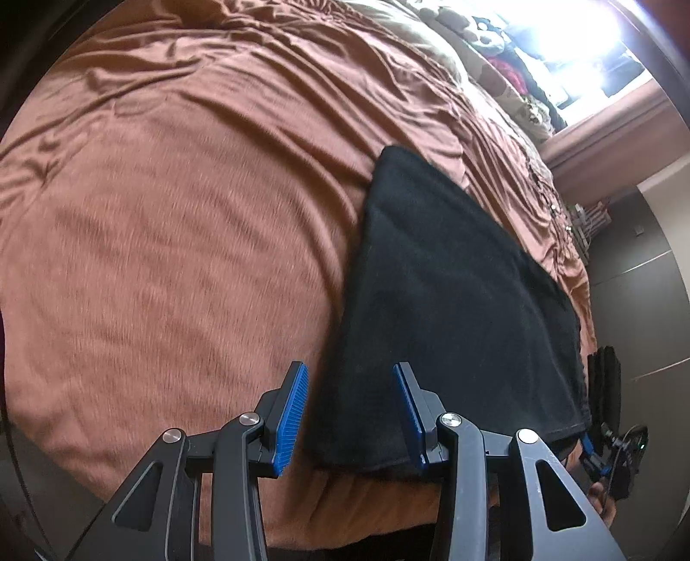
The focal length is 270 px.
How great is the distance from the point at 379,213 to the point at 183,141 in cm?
17.1

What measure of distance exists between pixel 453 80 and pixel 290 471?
3.292 feet

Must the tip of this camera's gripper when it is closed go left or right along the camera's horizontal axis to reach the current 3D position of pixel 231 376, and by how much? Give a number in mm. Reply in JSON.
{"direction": "left", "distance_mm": 61}

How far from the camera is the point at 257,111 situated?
7.63 inches

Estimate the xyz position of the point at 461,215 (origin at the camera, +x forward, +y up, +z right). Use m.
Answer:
(0.257, 0.089, 0.121)

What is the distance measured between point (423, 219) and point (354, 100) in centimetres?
20.8

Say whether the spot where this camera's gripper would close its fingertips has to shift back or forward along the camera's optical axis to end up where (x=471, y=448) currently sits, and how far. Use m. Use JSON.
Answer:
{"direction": "back", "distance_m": 0.068}

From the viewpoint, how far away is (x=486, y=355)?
0.688 ft

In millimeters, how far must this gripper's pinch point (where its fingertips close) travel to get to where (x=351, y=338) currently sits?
28

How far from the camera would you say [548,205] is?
61.3 cm

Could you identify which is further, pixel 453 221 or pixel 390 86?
pixel 390 86

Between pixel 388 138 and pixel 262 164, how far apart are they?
0.604ft

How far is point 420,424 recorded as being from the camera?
0.076m

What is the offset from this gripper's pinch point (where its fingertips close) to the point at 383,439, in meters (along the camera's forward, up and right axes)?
(0.006, -0.045, 0.020)

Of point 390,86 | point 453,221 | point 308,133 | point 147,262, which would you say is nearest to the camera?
point 147,262

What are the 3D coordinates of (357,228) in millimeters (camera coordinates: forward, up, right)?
(200, 54, 7)

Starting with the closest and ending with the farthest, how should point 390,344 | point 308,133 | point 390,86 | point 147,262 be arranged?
1. point 147,262
2. point 390,344
3. point 308,133
4. point 390,86

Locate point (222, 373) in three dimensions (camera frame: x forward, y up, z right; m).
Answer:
(0.124, -0.039, -0.065)

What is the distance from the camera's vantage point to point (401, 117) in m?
0.337

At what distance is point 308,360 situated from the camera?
15.2 centimetres

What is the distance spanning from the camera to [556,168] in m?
1.145

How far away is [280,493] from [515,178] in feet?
2.228

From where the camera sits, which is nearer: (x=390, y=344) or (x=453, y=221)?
(x=390, y=344)

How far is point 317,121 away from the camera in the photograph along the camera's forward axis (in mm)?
232

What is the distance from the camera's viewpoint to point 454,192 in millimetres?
267

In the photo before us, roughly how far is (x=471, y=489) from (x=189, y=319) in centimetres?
14.2
